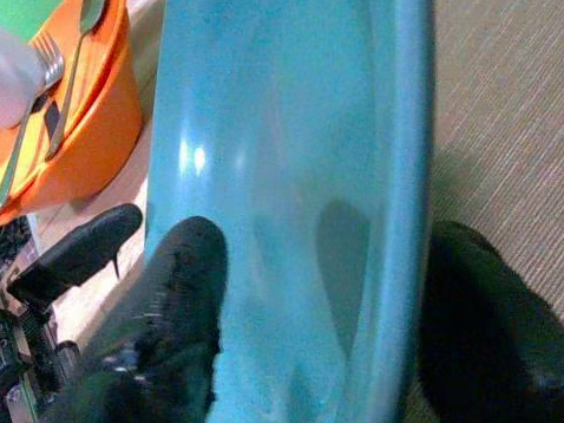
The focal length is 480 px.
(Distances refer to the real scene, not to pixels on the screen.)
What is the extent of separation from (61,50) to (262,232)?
12.28 inches

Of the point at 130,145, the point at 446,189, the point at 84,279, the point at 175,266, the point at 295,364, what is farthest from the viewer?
the point at 130,145

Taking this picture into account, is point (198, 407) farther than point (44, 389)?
No

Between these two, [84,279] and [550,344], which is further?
[84,279]

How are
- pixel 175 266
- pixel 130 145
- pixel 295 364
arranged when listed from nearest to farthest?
pixel 175 266, pixel 295 364, pixel 130 145

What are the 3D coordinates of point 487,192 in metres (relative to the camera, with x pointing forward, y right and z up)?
(0.143, 0.062, 0.006)

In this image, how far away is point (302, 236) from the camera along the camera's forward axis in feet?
0.429

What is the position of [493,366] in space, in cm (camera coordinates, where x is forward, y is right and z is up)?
(6.5, 2.9, -2.1)

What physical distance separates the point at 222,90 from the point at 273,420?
118mm

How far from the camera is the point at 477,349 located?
6.8 centimetres

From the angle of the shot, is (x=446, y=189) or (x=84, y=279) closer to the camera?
(x=446, y=189)

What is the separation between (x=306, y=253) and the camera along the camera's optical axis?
0.129 m

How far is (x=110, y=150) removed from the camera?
1.042ft

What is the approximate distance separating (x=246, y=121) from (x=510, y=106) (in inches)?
3.43

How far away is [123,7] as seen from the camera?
11.64 inches

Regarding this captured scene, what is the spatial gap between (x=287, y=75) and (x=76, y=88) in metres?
0.208

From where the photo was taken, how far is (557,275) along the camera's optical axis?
12.0cm

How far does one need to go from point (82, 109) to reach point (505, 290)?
26.4cm

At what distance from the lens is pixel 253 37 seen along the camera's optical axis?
155 millimetres

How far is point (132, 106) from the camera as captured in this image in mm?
330

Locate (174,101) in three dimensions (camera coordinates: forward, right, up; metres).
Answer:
(0.216, -0.049, 0.050)

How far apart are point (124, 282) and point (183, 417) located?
22.6cm

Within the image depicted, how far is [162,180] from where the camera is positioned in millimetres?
233
